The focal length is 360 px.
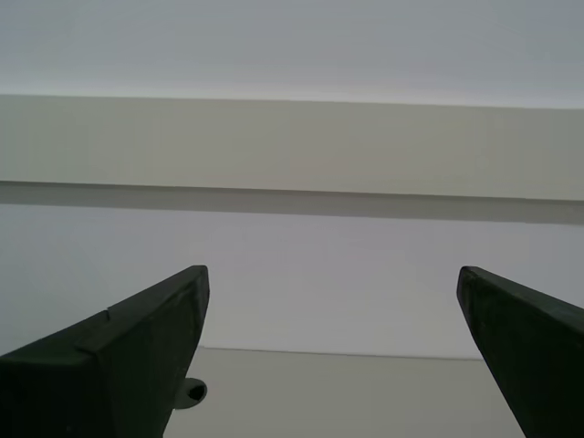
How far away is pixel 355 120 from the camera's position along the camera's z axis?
446mm

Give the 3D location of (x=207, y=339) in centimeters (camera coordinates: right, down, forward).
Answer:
(-15.4, 19.7, 60.7)

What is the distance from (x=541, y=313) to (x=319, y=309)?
529mm

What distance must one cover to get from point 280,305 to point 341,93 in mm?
337

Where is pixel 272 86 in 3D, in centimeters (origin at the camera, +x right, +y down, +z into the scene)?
(-3.5, -18.3, 47.7)

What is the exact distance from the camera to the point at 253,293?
581 millimetres

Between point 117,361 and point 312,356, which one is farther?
point 312,356

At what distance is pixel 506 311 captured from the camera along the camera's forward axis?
8.4cm

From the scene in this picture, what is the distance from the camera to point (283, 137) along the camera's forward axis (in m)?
0.454

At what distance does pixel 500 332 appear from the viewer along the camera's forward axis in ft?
0.285

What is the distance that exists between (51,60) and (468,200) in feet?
2.003

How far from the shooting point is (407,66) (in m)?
0.469

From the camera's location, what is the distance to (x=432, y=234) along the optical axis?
54.9cm

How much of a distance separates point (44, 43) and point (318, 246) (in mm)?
462

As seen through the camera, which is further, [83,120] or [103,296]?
[103,296]

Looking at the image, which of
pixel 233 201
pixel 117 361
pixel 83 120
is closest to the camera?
pixel 117 361

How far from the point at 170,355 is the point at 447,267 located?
1.812 feet

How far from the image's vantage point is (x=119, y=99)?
443mm

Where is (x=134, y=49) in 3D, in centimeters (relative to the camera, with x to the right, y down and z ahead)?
(-21.5, -22.8, 46.7)

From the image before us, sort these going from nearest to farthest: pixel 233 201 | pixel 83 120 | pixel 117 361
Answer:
1. pixel 117 361
2. pixel 83 120
3. pixel 233 201

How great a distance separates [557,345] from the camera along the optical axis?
2.77 inches

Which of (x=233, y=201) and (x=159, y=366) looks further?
(x=233, y=201)

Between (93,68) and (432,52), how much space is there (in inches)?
17.60
